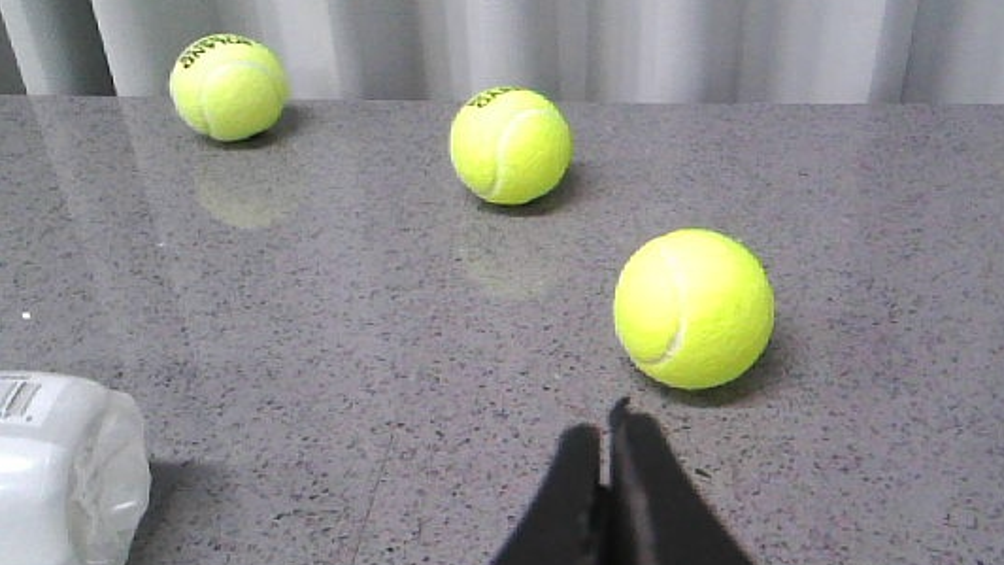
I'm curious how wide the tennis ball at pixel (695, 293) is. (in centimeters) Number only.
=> 6.5
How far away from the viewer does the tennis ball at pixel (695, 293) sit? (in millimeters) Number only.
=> 364
